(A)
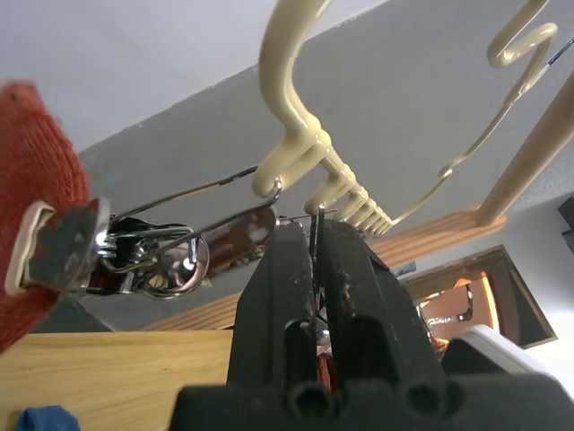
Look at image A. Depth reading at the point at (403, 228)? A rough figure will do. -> 501mm
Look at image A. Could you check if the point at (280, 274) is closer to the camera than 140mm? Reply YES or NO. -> YES
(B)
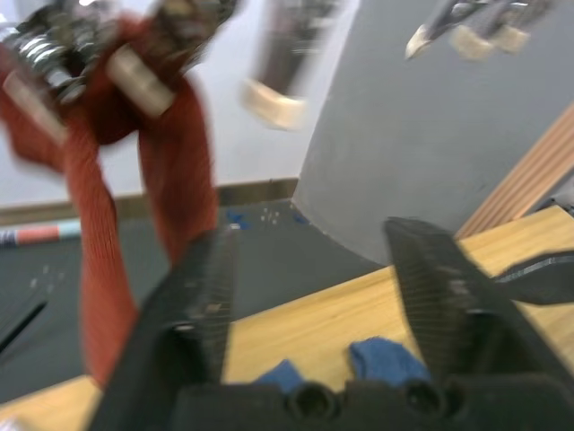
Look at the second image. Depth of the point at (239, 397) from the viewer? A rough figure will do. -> 55mm
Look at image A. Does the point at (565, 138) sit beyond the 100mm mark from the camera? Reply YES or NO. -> YES
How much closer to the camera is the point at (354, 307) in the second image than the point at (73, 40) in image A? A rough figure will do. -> 450mm
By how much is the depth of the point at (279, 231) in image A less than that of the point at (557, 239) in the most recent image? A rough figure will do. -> 347mm
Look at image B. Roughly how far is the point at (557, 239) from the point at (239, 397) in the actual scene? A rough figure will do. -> 522mm
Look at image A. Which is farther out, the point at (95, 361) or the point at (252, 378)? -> the point at (95, 361)
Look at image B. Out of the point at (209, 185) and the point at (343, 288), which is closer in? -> the point at (209, 185)
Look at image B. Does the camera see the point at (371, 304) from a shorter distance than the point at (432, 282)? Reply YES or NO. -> NO
